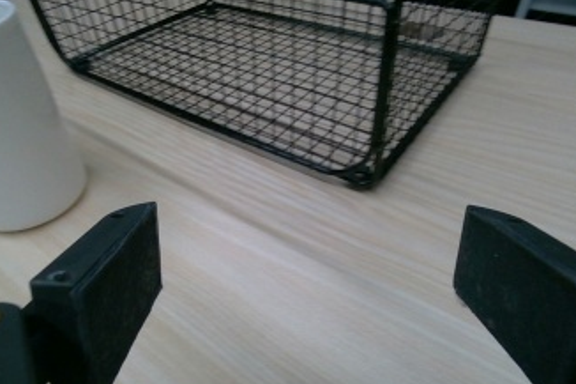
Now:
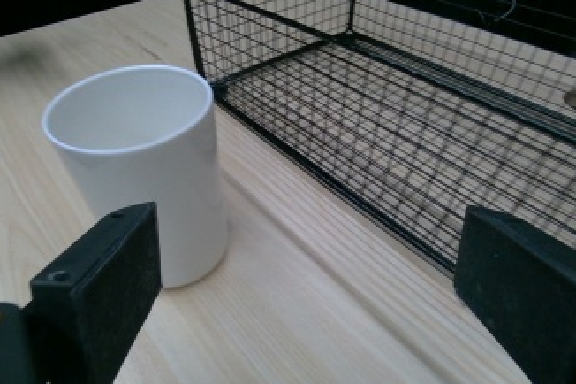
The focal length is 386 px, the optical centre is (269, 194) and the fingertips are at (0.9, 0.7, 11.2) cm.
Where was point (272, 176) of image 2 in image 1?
[136, 124]
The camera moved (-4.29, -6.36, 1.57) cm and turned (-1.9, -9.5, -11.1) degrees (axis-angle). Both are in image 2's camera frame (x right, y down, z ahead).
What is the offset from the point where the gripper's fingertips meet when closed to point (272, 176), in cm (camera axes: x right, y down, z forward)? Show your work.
Match in image 1: (136, 124)
Lens distortion: small
Without the rotation = (136, 124) rotated by (1.9, 9.5, 11.1) degrees = (220, 96)
Parallax in y = 96 - 176 = -80 px
Pixels from centre = 96 - 194 = -98 px
Depth = (focal length * move down - pixels from centre * move ahead) / parallax = (386 * (-6.36) - (-98) * 1.57) / (-80) = (-2454.96 - (-153.86)) / (-80) = -2301.1 / (-80) = 28.8 cm
Right of the camera = (x - centre x) * depth / focal length = (272 - 269) * 28.8 / 386 = 0.2 cm
Down from the camera = (y - centre y) * depth / focal length = (176 - 194) * 28.8 / 386 = -1.3 cm
From the fingertips = (right, down, depth) - fingertips = (0.2, -1.3, 28.8) - (0.9, 0.7, 11.2) = (-0.7, -2.0, 17.6) cm
Between the fingers? no
